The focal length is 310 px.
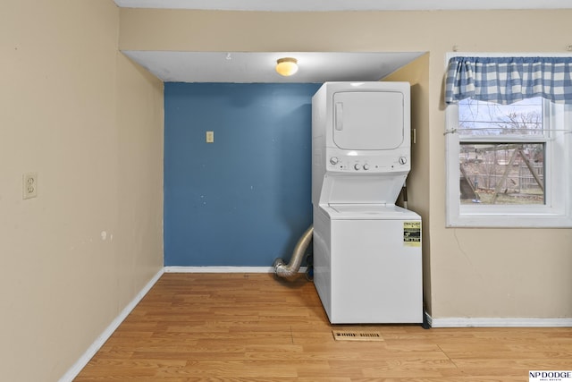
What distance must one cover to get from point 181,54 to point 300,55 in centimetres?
85

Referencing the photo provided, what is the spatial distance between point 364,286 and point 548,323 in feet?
4.27

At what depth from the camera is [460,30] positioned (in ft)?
7.06

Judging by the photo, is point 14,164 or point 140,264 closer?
point 14,164

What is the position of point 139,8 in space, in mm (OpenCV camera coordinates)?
(-1000, -1247, 2137)

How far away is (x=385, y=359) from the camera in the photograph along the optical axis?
1.80 metres

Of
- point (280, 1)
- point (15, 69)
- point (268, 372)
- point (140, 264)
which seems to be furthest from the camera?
point (140, 264)

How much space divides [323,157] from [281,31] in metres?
0.94

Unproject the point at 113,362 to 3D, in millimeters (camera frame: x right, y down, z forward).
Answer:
(-972, 965, 1756)

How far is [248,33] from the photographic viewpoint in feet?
7.13

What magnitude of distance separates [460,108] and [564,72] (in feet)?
2.09

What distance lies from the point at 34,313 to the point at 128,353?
648 millimetres

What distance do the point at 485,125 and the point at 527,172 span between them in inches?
18.7

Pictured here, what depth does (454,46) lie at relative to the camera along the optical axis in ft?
7.05

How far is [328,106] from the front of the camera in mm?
2277

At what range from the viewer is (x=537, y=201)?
2.28m

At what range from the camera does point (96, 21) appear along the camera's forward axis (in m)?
1.84

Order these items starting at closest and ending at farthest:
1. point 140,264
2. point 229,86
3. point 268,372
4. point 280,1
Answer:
point 268,372 < point 280,1 < point 140,264 < point 229,86

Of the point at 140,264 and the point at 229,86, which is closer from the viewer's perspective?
the point at 140,264

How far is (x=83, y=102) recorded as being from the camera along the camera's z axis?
1.74 meters

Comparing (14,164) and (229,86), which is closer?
(14,164)

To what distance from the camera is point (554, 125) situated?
219cm

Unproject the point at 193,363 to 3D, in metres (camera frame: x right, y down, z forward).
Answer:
(-0.52, 0.97, 1.75)
